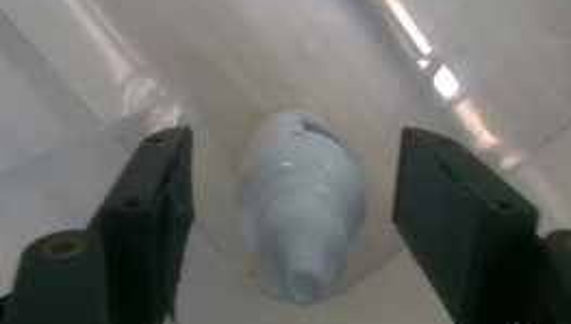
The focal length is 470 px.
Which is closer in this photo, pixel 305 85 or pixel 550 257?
pixel 550 257

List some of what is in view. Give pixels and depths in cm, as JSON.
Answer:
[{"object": "small white dropper bottle", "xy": [298, 196], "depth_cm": 7.9}]

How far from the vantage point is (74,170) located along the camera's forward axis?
15.8 cm

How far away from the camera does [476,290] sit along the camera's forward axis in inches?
2.96

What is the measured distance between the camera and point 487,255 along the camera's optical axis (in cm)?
7.4

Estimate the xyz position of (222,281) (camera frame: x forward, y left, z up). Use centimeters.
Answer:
(17.2, 2.3, -4.3)

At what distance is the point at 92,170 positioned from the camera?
158 millimetres

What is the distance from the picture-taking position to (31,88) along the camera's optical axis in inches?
5.89

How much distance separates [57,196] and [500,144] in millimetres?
152

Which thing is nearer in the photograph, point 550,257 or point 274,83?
point 550,257

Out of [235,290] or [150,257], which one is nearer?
[150,257]

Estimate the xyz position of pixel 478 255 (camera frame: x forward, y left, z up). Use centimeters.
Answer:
(7.4, -2.9, -1.4)

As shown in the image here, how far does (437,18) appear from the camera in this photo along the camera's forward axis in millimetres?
150

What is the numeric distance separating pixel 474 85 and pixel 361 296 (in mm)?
83

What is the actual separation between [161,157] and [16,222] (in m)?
0.106

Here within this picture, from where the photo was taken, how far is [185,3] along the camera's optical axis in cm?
14.5

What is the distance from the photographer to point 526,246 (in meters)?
0.073

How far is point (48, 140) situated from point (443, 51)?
0.134 meters
